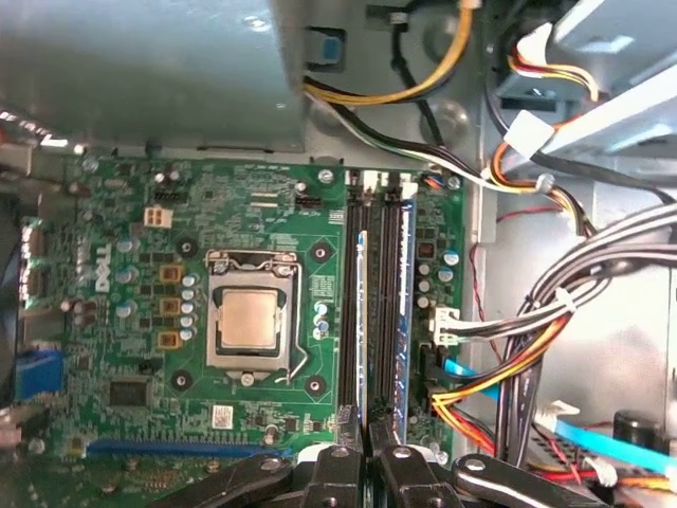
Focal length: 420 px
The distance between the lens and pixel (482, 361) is 25.2 centimeters.
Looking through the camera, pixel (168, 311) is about 22.8 centimeters away.
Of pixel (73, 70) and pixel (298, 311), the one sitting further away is pixel (298, 311).
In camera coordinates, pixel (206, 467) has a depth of 21.3 centimeters.
